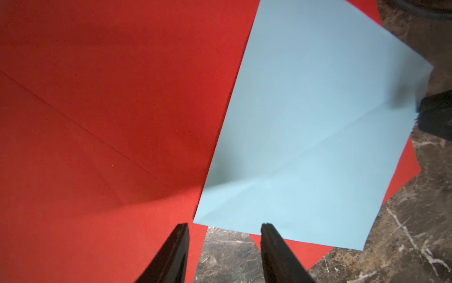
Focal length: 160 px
### I need to point straight at the blue paper located at (332,81). How much left/right, how much up/down (m)? Reply in plain English.
Jog 0.089m right and 0.071m up.

### In gripper-forward terms, how far away is the blue paper located at (332,81) from the tips (m)? Reply in plain English.
Approximately 0.075m.

